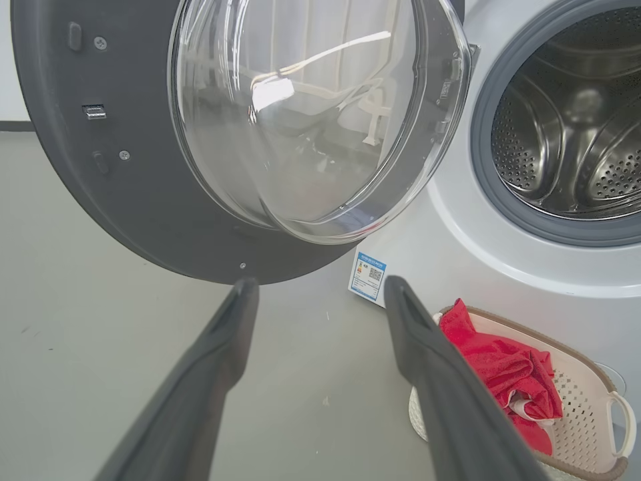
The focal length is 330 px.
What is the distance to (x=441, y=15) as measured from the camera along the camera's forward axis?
1.080ft

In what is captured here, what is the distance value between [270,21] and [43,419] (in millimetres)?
674

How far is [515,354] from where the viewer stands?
0.490m

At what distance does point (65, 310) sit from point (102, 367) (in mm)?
193

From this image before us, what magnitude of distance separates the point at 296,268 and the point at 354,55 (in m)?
0.273

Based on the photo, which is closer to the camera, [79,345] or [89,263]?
[79,345]

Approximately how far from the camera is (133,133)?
25.6cm

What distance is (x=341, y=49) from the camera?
291 millimetres

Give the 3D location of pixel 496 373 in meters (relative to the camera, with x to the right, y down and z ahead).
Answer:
(0.284, 0.214, 0.502)

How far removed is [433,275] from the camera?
0.646 metres

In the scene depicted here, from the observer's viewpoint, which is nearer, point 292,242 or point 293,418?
point 292,242

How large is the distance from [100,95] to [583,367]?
756 millimetres

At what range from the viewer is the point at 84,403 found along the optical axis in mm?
534

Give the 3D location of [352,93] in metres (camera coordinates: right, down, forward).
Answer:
(0.033, -0.145, 0.327)

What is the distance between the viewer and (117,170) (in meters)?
0.262

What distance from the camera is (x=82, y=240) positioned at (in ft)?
2.937

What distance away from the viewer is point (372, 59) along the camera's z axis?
32.0cm

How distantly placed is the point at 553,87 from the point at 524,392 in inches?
26.23

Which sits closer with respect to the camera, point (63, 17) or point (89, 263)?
point (63, 17)

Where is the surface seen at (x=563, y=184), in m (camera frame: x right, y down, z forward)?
(0.600, -0.137, 0.784)

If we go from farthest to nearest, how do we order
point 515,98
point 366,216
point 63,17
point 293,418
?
point 515,98 > point 293,418 > point 366,216 > point 63,17

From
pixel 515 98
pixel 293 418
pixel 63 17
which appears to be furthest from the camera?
pixel 515 98

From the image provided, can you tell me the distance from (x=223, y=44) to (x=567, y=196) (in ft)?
2.872
